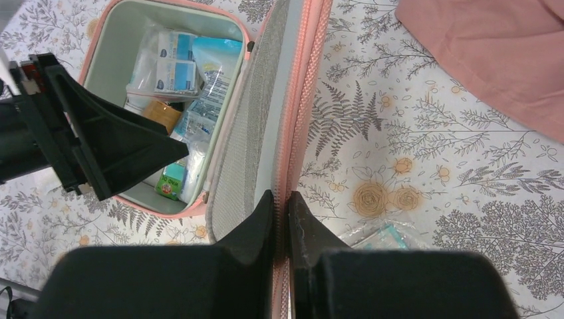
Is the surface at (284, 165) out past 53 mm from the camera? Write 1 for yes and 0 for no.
1
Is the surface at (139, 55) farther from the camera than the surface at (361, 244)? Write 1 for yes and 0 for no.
1
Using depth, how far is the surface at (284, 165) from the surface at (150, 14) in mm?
about 375 mm
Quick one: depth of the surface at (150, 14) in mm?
about 385 mm
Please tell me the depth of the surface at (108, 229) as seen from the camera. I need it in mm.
about 457 mm
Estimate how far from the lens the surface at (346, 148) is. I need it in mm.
about 363 mm
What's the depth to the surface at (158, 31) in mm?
about 402 mm
